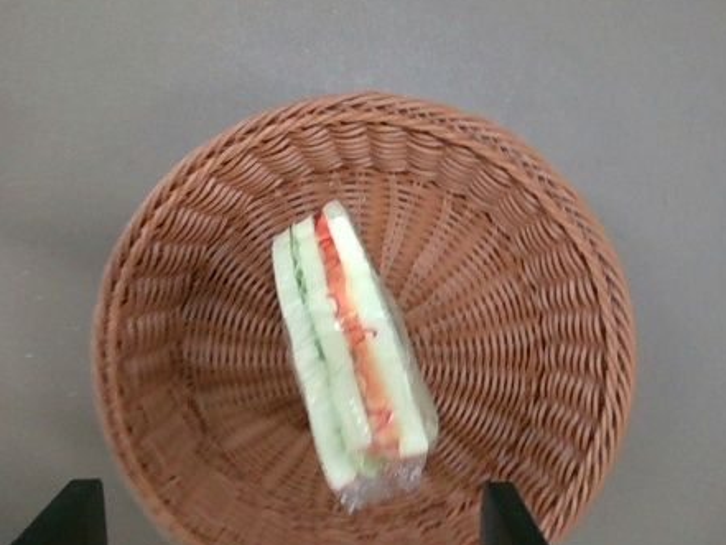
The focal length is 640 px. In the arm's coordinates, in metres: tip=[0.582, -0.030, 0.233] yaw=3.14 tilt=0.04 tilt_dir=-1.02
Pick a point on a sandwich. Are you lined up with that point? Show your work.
Sandwich: pixel (349, 353)
Going straight down, the gripper lands at: (323, 363)
Offset right in the picture ≈ 0.012 m
Offset up in the picture ≈ 0.005 m
Picture right, in the arm's axes = (cos(yaw), sin(yaw)) = (cos(3.14), sin(3.14)) = (-1.000, 0.002)
Picture up, in the arm's axes = (-sin(yaw), cos(yaw)) = (-0.002, -1.000)
Move = offset right · picture right + offset up · picture up = 0.012 · (-1.000, 0.002) + 0.005 · (-0.002, -1.000) = (-0.012, -0.005) m
Target = tip + move = (0.582, -0.030) + (-0.012, -0.005) = (0.570, -0.035) m
Distance to move = √((-0.012)² + (-0.005)²) = 0.013 m
Lined up (within 0.02 m)? 0.013 < 0.02, so yes
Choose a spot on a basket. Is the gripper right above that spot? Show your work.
Basket: pixel (522, 229)
Going straight down, the gripper lands at: (323, 363)
Offset right in the picture ≈ 0.108 m
Offset up in the picture ≈ 0.057 m
Picture right, in the arm's axes = (cos(yaw), sin(yaw)) = (cos(3.14), sin(3.14)) = (-1.000, 0.002)
Picture up, in the arm's axes = (-sin(yaw), cos(yaw)) = (-0.002, -1.000)
Move = offset right · picture right + offset up · picture up = 0.108 · (-1.000, 0.002) + 0.057 · (-0.002, -1.000) = (-0.108, -0.057) m
Target = tip + move = (0.582, -0.030) + (-0.108, -0.057) = (0.474, -0.087) m
Distance to move = √((-0.108)² + (-0.057)²) = 0.122 m
Lined up (within 0.02 m)? 0.122 ≥ 0.02, so no
